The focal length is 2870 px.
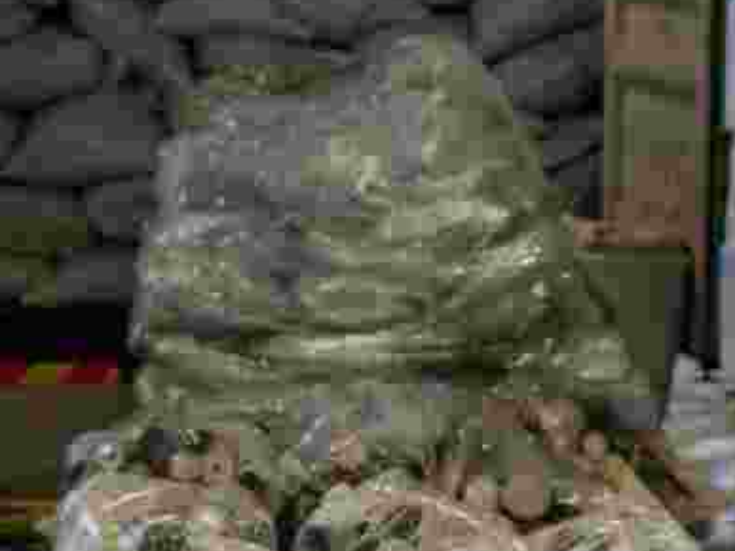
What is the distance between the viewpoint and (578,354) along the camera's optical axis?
7.27 metres

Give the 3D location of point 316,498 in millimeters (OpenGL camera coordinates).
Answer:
(-115, -499, -6410)

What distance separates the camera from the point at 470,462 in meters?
6.54

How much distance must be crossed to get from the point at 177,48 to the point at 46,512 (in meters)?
3.10

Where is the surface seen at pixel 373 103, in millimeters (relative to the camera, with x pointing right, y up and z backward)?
(15, 454, -7587)

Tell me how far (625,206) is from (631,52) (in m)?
0.53

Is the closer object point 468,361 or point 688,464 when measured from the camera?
point 468,361

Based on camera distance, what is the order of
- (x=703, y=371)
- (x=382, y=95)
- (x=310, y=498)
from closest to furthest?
1. (x=310, y=498)
2. (x=382, y=95)
3. (x=703, y=371)

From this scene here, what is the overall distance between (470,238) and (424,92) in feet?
1.66

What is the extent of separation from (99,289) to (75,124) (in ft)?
2.02

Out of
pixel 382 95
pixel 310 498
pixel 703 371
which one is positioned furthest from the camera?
pixel 703 371

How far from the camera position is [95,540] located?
576cm

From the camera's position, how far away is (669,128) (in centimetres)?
951

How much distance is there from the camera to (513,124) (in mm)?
7700

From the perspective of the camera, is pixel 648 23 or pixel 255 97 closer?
pixel 255 97

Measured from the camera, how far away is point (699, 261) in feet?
30.1

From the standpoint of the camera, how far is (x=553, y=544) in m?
5.68

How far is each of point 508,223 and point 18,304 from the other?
3619 millimetres

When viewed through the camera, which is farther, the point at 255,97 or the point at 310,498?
the point at 255,97

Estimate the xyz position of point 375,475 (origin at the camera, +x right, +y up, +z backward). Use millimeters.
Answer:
(17, -454, -6491)

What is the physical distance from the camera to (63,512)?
245 inches

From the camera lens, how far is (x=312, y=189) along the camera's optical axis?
730 centimetres

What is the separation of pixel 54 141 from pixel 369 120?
3273 millimetres
